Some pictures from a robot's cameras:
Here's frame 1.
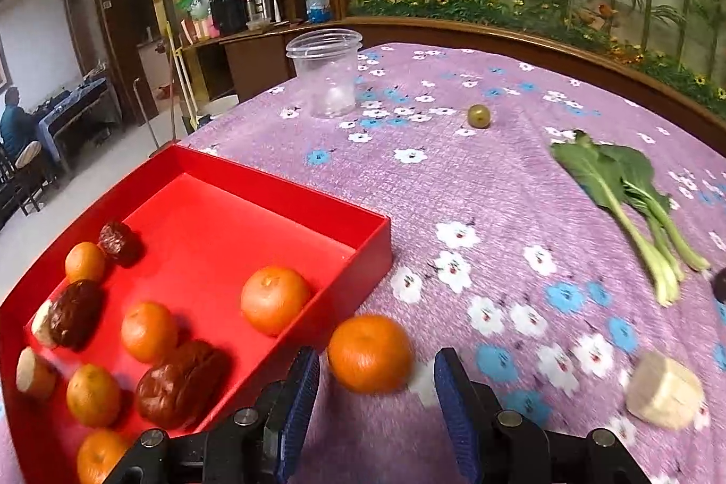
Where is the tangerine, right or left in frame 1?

Left.

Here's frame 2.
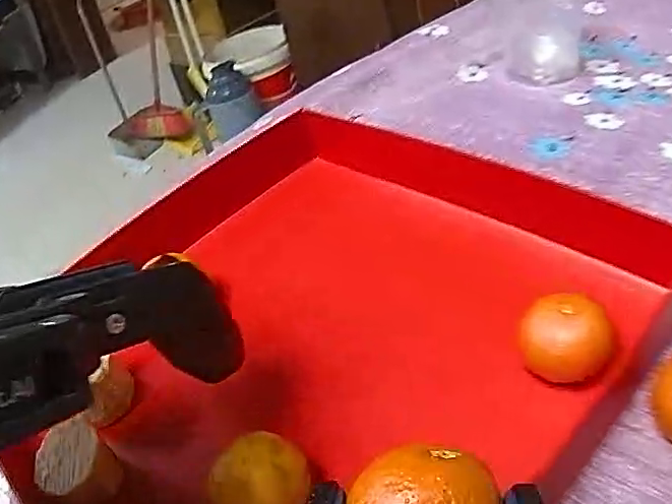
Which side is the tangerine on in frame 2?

Right.

